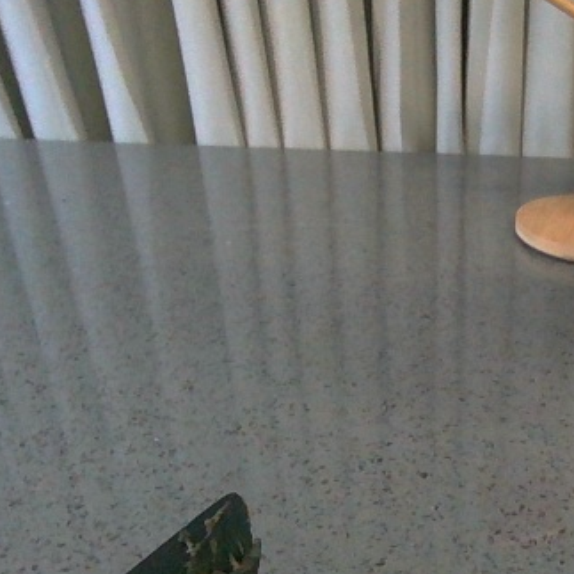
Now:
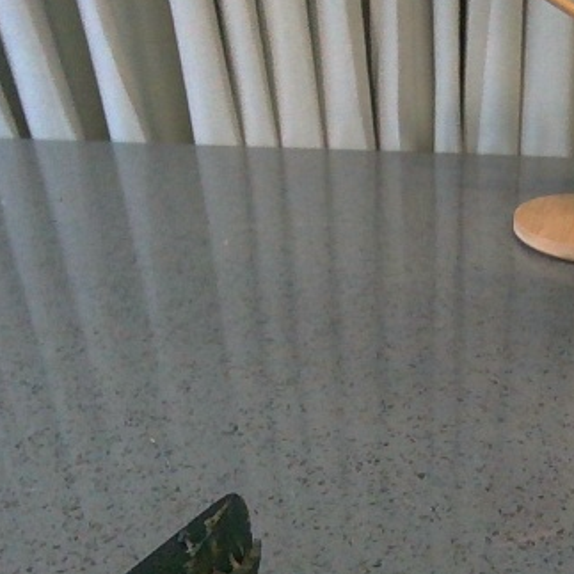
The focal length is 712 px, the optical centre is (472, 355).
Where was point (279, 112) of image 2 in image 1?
[282, 113]
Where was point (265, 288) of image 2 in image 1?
[268, 288]
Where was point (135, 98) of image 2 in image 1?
[138, 99]
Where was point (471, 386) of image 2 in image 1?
[473, 386]
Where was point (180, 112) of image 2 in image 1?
[182, 113]
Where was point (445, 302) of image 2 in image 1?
[447, 303]
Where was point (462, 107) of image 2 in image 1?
[464, 108]
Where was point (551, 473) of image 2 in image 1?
[553, 473]
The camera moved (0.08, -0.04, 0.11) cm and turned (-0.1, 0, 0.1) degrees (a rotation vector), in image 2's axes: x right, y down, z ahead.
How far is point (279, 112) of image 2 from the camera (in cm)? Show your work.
Same point in image 1: (282, 113)
Lens distortion: small
Without the rotation = (282, 113) rotated by (0.1, 0, -0.1) degrees = (281, 112)
Parallax in x = 281 - 279 = 2 px, too small to triangulate
Depth ~ 70.9 cm
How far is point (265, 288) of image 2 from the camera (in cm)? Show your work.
Same point in image 1: (268, 288)
Lens distortion: small
Without the rotation = (268, 288) rotated by (0.1, 0, -0.1) degrees = (268, 287)
Parallax in x = 268 - 265 = 3 px, too small to triangulate
Depth ~ 43.0 cm
